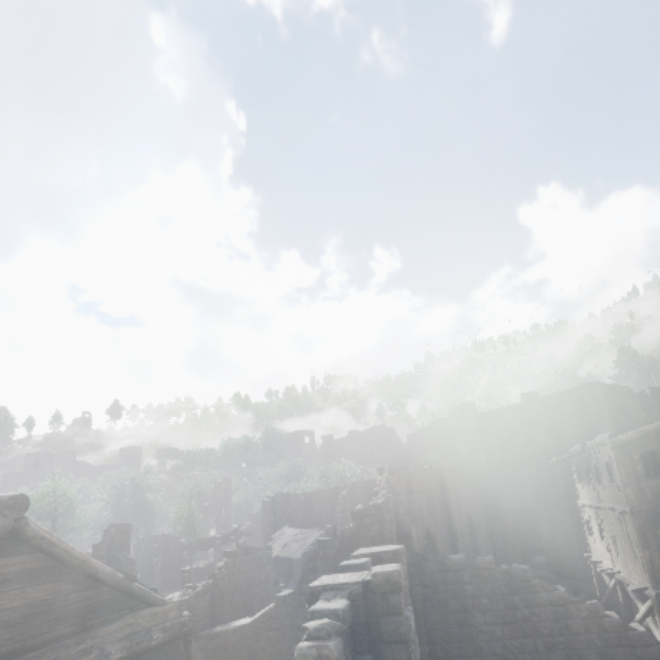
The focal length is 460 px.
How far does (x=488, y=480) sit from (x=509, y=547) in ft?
15.4

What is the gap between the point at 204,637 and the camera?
2027 centimetres

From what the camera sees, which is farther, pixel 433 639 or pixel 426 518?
pixel 426 518

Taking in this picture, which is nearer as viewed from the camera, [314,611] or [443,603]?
[314,611]

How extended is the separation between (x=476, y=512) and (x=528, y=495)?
489cm

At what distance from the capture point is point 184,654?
1176 cm

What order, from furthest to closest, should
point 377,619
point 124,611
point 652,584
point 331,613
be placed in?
point 652,584 > point 124,611 > point 377,619 > point 331,613

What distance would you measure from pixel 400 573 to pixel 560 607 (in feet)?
34.2

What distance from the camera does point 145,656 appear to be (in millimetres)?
10948

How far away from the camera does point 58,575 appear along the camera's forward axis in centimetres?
987

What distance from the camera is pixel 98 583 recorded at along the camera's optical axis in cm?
1054

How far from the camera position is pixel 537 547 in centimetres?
3602

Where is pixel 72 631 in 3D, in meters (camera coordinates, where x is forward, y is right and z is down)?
(9.91, -5.21, 6.26)

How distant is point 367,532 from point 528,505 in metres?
20.5

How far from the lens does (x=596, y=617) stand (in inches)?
632

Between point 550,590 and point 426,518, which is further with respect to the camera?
point 426,518

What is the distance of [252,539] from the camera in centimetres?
5366

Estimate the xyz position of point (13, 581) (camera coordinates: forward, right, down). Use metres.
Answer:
(9.18, -5.88, 4.79)

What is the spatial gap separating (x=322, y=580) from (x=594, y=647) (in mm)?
12138

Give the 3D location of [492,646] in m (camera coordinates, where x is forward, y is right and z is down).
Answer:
(16.70, 6.15, 11.93)

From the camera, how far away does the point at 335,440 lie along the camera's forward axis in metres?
67.4

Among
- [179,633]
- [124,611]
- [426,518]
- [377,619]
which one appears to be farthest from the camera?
[426,518]

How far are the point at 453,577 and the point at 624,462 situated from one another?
27.4 ft
